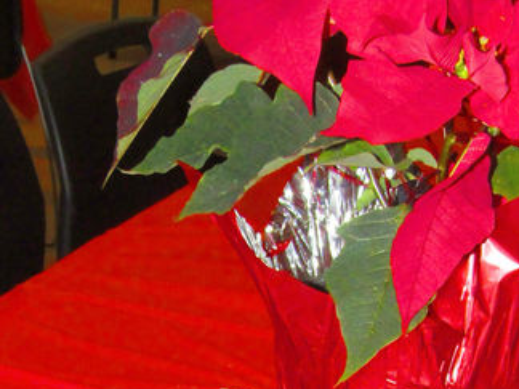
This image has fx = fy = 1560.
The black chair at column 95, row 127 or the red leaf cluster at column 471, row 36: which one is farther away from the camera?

The black chair

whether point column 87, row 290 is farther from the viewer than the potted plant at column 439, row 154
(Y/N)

Y

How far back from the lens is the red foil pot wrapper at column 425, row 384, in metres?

Approximately 0.913m

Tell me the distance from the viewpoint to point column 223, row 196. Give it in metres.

Approximately 0.860m

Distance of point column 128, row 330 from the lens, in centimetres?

Approximately 124.0cm

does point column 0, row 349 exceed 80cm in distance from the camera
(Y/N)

Y

